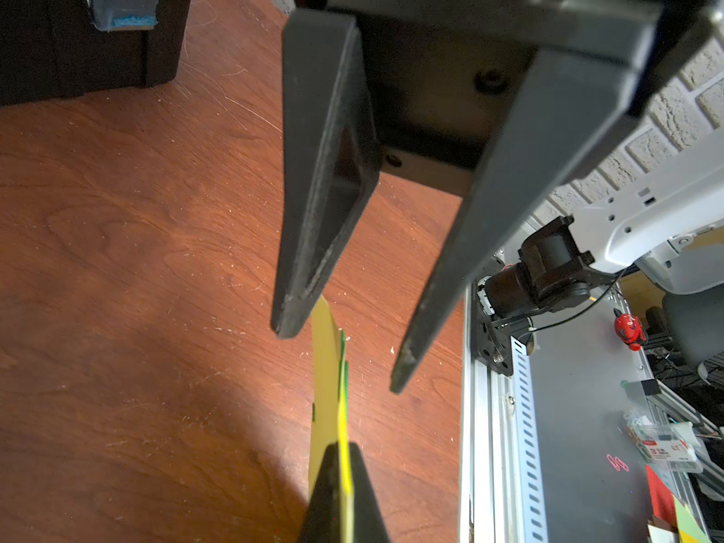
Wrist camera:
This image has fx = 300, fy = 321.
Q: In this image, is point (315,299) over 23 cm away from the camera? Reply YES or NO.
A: NO.
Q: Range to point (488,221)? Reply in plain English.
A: Looking through the camera, point (488,221) is about 7.7 cm away.
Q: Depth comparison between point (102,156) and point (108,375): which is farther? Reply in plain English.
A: In this photo, of point (102,156) and point (108,375), the more distant one is point (102,156).
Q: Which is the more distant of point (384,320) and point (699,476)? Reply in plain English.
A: Comparing how far point (384,320) and point (699,476) are from the camera, the farther is point (699,476).
